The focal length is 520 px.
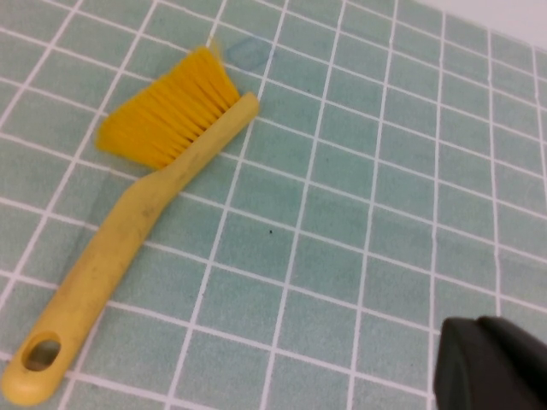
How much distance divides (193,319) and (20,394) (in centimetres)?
8.9

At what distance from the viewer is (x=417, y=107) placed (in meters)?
0.411

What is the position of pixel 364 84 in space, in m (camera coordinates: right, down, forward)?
(0.073, -0.104, 0.407)

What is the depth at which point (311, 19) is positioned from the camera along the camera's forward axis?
0.425 meters

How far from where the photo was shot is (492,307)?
342 mm

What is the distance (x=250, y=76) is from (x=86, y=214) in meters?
0.159

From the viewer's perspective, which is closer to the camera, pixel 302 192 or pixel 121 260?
pixel 121 260

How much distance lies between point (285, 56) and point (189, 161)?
0.139 metres

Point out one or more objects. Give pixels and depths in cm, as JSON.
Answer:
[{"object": "brush", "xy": [146, 214], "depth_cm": 28.6}]

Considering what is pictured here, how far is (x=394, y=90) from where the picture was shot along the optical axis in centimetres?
41.2

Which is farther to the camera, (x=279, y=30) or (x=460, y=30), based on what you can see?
(x=460, y=30)

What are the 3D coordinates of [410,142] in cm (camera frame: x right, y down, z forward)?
(10.5, -5.6, 39.1)

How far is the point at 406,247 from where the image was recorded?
0.345m

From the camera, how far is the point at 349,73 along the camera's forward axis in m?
0.408

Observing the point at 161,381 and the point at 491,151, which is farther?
the point at 491,151

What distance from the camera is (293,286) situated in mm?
309

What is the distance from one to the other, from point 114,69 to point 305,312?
0.667 feet

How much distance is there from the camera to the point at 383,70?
16.54 inches
